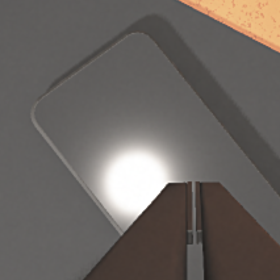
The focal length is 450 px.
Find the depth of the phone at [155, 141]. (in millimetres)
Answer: 215mm
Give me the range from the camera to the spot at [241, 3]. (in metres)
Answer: 0.233m
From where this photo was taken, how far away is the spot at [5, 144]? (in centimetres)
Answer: 22.1cm
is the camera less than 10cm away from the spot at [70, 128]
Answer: nope
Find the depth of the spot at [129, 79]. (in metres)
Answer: 0.217m
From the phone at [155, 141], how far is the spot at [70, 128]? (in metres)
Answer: 0.040m
